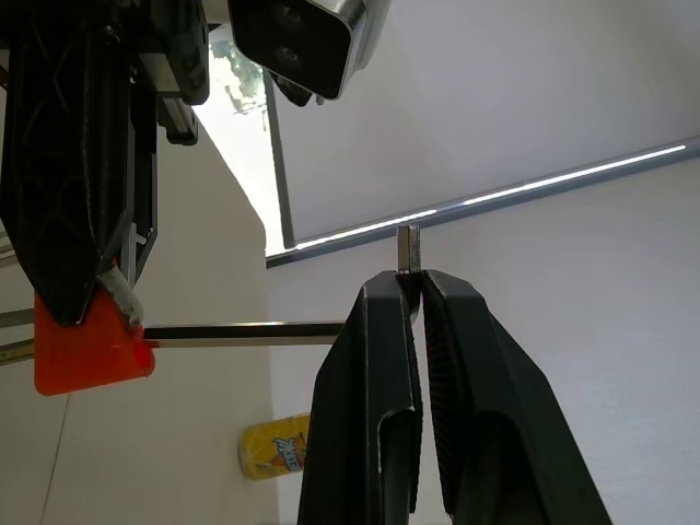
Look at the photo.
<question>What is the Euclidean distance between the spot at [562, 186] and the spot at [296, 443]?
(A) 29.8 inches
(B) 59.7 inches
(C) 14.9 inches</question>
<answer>(A)</answer>
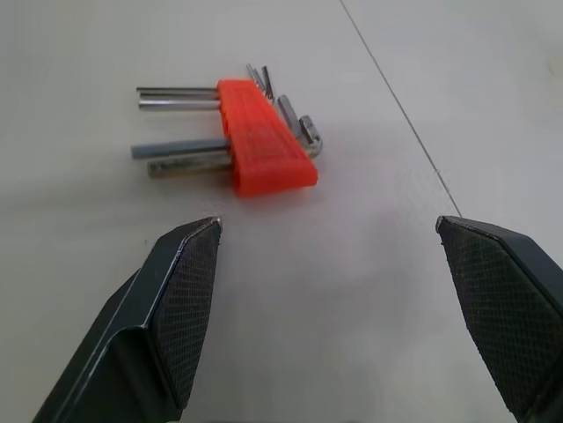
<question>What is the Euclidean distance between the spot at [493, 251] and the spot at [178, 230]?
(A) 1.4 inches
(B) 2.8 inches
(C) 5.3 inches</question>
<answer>(B)</answer>
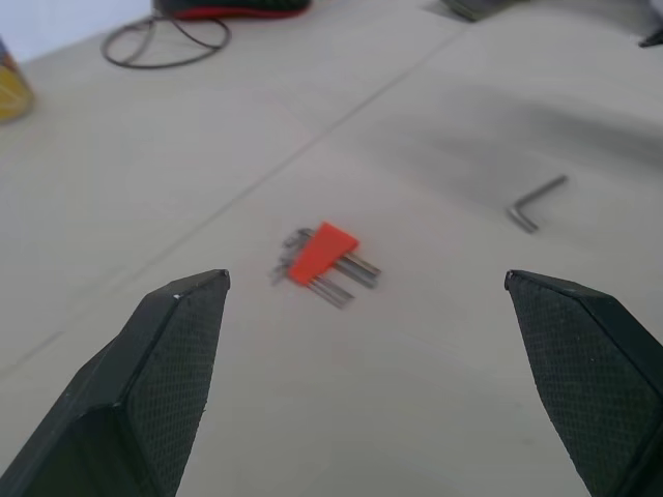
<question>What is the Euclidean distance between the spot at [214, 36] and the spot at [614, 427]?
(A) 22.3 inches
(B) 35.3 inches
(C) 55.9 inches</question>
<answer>(A)</answer>
